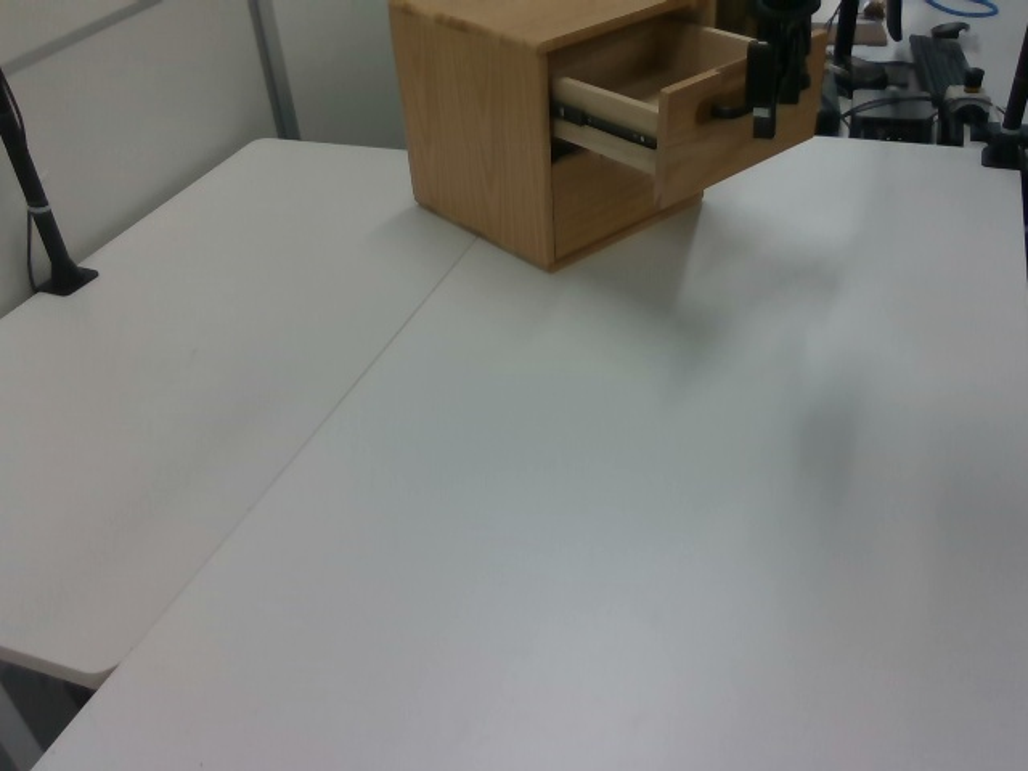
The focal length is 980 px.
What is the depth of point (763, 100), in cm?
97.1
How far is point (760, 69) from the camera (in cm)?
95.8
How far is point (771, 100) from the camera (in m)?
0.972
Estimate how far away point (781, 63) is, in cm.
98.9
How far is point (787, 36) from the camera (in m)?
0.981
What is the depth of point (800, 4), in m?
0.945
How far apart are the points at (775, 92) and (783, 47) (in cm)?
4.3
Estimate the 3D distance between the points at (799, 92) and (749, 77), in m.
0.131
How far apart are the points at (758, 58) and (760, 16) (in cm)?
4.5
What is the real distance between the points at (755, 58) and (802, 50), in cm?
9.7
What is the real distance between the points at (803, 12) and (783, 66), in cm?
5.4
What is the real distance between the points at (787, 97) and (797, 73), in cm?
2.9
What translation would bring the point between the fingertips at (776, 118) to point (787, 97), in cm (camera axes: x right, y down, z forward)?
1.9, -3.0, 2.5
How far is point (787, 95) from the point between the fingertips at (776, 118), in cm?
4.4
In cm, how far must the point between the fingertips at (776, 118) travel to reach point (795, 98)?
4.4
